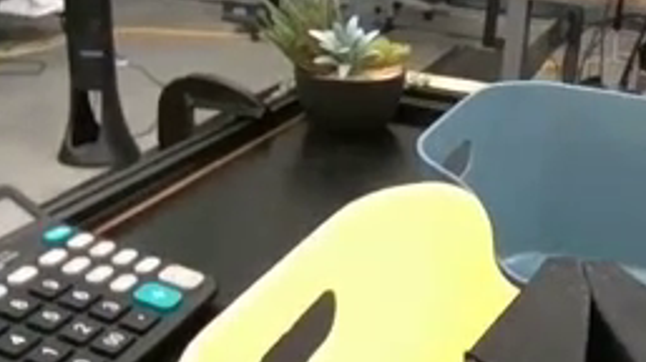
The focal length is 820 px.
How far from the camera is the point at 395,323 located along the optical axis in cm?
34.5

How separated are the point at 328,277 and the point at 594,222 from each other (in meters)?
0.279

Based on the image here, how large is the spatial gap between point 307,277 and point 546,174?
10.85 inches

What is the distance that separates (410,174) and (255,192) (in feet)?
0.437

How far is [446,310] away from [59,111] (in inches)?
131.68

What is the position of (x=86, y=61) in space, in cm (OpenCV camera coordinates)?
(-77.5, -40.9, 299.9)

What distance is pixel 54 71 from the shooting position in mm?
3987

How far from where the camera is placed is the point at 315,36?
2.565 feet

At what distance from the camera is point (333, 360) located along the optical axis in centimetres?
32.1

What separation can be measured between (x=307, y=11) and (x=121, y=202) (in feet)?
0.963

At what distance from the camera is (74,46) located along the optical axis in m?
2.974

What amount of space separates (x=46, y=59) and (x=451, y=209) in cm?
410.8

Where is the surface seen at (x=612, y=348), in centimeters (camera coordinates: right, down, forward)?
(2.9, 1.7, 7.9)

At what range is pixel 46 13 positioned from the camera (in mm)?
3962

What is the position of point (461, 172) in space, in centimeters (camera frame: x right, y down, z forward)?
(8.2, -0.5, 47.4)

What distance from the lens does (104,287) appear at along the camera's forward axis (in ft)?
1.585

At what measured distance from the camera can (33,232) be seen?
525mm

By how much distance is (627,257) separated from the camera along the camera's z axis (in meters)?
0.524
